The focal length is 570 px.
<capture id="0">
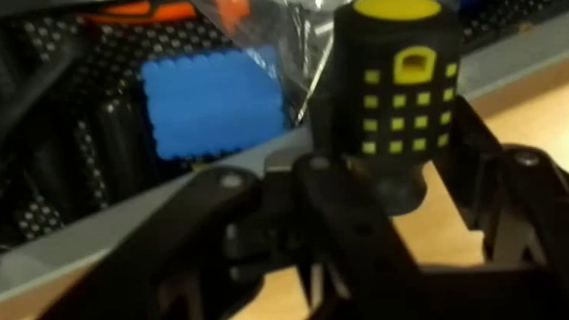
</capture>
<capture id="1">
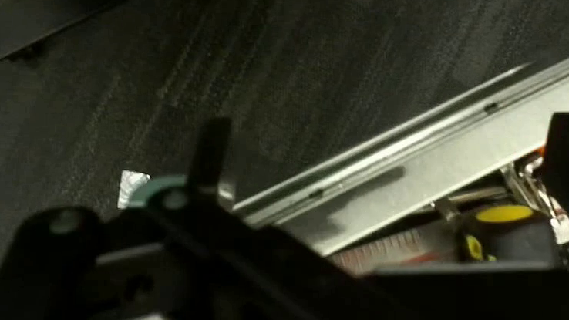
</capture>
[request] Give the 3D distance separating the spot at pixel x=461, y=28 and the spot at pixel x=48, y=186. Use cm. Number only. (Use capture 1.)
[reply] 87.4
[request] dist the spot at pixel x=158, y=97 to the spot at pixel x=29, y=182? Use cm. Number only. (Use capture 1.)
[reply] 28.8
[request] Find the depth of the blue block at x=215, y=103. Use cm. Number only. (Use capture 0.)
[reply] 22.6
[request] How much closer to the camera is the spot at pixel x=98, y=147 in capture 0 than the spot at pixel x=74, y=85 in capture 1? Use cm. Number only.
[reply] 86.9
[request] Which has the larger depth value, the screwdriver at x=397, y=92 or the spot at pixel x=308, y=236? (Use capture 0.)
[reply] screwdriver at x=397, y=92
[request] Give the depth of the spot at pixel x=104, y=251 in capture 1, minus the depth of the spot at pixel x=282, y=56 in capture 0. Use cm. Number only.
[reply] -13.8
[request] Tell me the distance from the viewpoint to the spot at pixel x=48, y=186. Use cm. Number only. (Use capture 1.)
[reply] 110.1
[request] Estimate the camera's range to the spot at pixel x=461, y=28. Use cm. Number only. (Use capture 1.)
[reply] 113.5
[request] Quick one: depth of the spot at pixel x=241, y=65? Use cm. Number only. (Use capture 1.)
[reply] 111.2
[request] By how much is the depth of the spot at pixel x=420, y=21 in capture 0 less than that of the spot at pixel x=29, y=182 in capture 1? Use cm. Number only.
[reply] 95.9
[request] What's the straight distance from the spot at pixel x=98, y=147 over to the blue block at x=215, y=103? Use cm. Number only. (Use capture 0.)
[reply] 5.0
